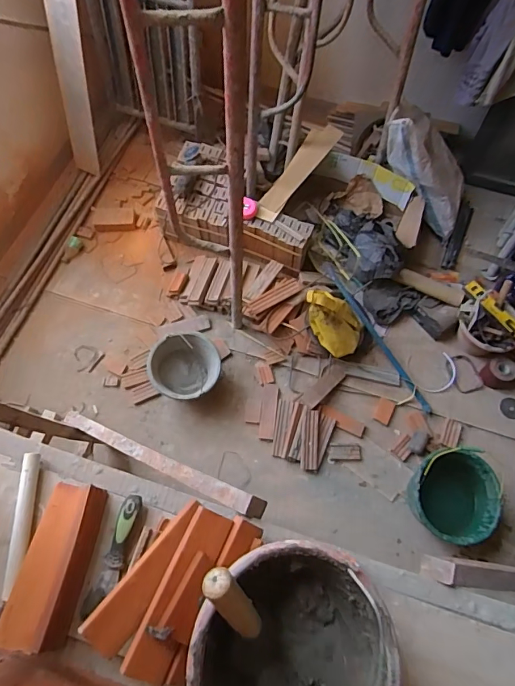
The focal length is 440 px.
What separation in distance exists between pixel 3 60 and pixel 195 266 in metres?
1.11

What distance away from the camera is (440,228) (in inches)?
82.55

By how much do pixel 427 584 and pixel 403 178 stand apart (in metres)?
1.78

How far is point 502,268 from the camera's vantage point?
6.496 ft

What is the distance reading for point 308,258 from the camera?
2077 millimetres

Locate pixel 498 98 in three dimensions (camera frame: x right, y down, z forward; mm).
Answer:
(1056, -1071, 1950)

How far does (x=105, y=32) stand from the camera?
2.08 meters

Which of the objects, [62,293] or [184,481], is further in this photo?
[62,293]

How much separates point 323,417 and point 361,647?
123.0cm

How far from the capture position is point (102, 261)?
210.5cm

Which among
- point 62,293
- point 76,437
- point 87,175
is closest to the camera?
point 76,437

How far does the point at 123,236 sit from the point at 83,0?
1.06 meters

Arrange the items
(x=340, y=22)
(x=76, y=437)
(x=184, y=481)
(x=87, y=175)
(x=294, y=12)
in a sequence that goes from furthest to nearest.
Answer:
(x=87, y=175) → (x=340, y=22) → (x=294, y=12) → (x=76, y=437) → (x=184, y=481)

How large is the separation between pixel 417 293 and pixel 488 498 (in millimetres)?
878

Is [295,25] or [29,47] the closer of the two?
[295,25]

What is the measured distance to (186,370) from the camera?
1.82 meters

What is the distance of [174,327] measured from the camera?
78.21 inches

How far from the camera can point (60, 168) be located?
2.08 meters

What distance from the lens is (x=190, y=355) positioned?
1802mm

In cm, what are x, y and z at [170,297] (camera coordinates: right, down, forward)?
(-39.3, -20.6, 200.9)

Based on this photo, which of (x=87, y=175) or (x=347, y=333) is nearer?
(x=347, y=333)

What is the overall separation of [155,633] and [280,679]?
0.18m

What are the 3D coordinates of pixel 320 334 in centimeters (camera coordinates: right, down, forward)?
(25.7, -3.6, 180.5)
